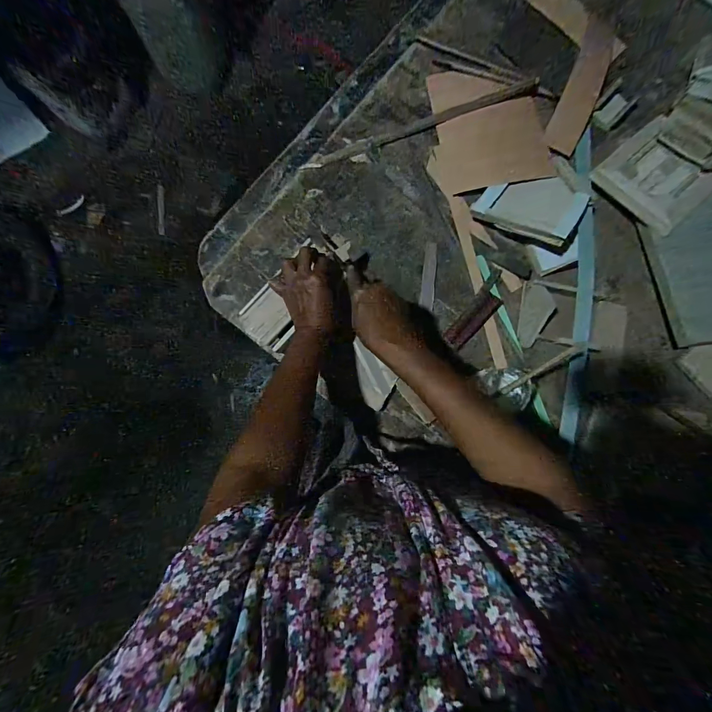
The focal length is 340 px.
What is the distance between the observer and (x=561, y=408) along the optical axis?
1.646 ft

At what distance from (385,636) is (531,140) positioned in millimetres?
705

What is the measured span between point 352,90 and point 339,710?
759 millimetres

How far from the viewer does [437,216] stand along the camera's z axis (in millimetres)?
559

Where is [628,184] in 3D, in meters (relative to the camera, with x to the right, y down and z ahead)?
(0.434, -0.272, 0.546)

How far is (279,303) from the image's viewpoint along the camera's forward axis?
47.9 centimetres

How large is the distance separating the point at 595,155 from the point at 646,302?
0.847ft

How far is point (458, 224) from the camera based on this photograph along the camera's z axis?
1.839 ft

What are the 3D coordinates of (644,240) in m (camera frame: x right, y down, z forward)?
(0.450, -0.181, 0.534)

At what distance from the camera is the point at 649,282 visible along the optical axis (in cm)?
53.8

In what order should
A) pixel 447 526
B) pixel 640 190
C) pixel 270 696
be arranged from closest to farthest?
pixel 270 696 < pixel 447 526 < pixel 640 190

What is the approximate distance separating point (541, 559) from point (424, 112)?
2.179 feet

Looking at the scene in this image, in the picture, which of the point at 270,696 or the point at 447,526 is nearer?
the point at 270,696

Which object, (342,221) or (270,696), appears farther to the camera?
(342,221)

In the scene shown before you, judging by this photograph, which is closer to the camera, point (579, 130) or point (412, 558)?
point (412, 558)

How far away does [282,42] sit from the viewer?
551mm

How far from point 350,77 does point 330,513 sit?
2.274 feet

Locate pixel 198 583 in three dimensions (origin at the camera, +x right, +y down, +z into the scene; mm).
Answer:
(-92, 133, 200)

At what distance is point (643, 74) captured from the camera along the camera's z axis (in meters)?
0.600

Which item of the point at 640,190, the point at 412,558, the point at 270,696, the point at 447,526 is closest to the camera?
the point at 270,696

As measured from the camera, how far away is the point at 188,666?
0.499 feet

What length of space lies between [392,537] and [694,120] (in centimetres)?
79.0

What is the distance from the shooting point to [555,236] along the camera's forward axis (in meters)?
0.474
